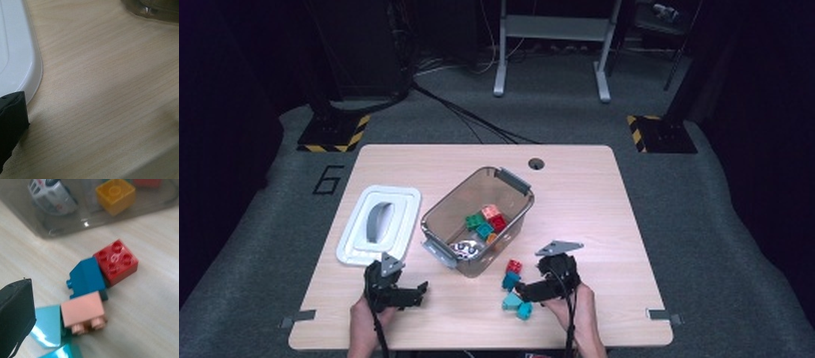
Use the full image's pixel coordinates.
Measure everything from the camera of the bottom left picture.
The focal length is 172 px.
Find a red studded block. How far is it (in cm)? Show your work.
Position in the image: (115, 261)
Endpoints: (106, 246), (125, 277)
Size in pixels = √((125 - 106)² + (277 - 246)²) = 36 px
True size ≈ 3.5 cm
Distance from the camera = focal length · true size / size in pixels = 172 · 3.5 / 36 = 16.7 cm
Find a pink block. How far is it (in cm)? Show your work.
Position in the image: (83, 312)
Endpoints: (63, 321), (103, 308)
Size in pixels = √((103 - 63)² + (321 - 308)²) = 42 px
True size ≈ 3.1 cm
Distance from the camera = focal length · true size / size in pixels = 172 · 3.1 / 42 = 12.7 cm
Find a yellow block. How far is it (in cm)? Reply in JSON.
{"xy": [115, 193], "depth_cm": 15.6}
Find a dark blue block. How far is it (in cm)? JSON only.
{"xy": [85, 276], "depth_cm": 14.3}
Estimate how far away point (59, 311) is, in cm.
13.4
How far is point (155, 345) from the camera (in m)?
0.143
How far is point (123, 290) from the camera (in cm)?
16.7
